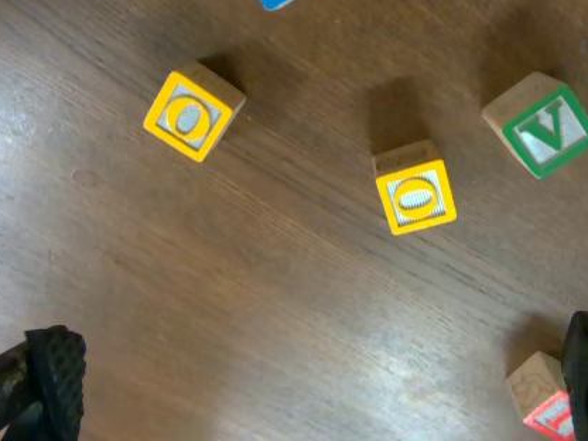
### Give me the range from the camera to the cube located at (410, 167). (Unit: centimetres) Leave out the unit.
20.0

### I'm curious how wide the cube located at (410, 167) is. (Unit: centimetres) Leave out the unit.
3.0

